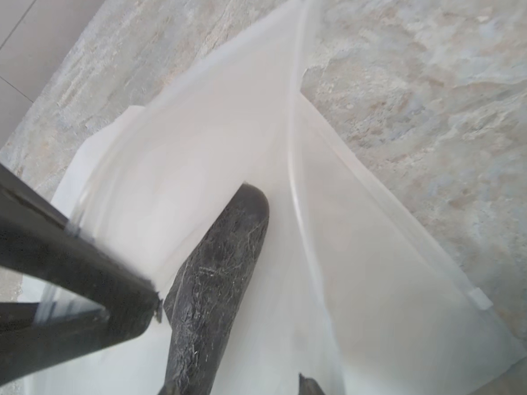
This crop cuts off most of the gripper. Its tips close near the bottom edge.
Seen from the camera, the translucent sheet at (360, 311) lies at a depth of 21.1 cm.
To reach the translucent sheet, the hand has to go right.
